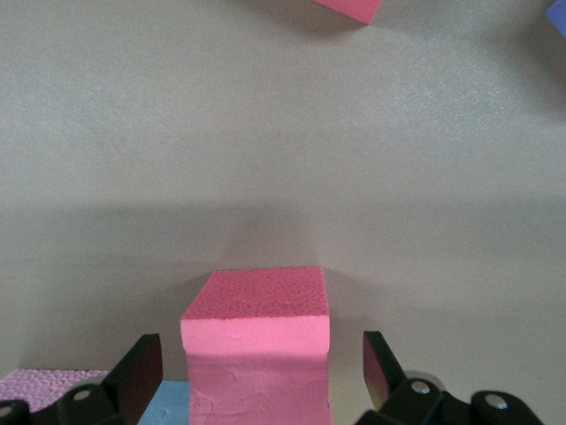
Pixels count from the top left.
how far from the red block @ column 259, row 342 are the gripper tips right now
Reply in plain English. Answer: Straight-line range from the fingertips to the red block @ column 259, row 342: 3.7 centimeters.
